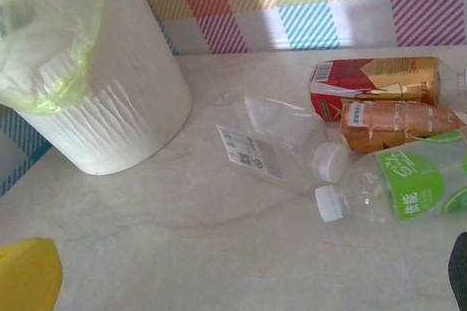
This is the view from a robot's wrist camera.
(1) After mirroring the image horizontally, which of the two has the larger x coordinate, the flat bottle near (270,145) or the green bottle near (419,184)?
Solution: the flat bottle
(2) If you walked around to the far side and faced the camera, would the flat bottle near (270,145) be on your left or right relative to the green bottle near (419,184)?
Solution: right
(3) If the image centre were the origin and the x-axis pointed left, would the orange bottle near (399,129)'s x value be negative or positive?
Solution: negative
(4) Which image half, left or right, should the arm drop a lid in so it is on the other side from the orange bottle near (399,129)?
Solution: left
